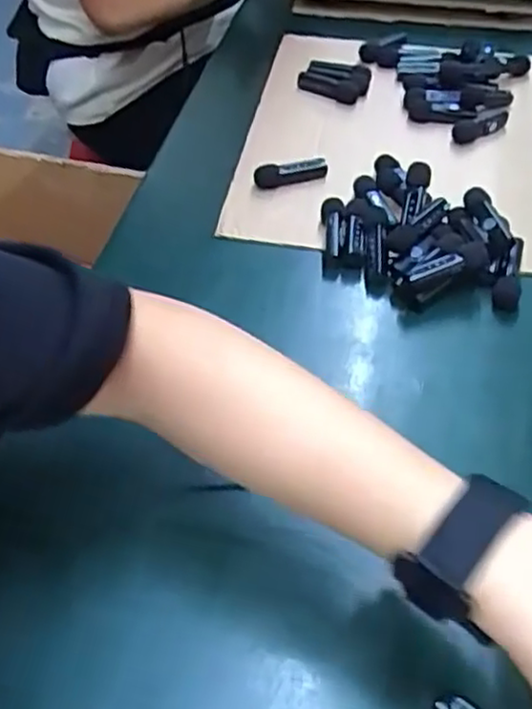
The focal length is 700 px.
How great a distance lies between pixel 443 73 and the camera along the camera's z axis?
698 mm

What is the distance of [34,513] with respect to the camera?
0.402m

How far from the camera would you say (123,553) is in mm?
393

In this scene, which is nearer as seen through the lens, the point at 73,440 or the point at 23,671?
the point at 23,671

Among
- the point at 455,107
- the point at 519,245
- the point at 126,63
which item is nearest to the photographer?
the point at 519,245

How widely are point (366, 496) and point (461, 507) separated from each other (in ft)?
0.122

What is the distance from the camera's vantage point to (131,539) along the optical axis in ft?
1.308

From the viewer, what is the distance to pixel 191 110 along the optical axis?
70.3cm

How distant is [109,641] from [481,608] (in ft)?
0.654

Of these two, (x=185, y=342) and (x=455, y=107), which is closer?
(x=185, y=342)

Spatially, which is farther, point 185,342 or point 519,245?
point 519,245

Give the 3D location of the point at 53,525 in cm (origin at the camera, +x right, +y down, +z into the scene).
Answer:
(-11.8, 9.6, 39.9)

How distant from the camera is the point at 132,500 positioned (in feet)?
1.347

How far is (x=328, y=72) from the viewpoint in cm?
70.4

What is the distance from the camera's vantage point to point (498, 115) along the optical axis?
2.149 feet

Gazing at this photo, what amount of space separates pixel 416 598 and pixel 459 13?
74.7cm

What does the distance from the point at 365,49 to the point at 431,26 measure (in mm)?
117

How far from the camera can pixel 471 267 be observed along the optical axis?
50.6 centimetres

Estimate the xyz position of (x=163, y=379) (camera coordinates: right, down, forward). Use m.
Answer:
(-0.044, 0.011, 0.303)

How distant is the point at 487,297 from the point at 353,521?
11.33 inches

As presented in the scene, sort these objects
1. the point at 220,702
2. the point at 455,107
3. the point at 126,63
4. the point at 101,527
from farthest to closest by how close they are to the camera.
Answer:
the point at 126,63 → the point at 455,107 → the point at 101,527 → the point at 220,702

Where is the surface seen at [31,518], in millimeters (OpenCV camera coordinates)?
(-131, 92, 401)

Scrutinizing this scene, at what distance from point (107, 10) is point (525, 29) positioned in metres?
0.488
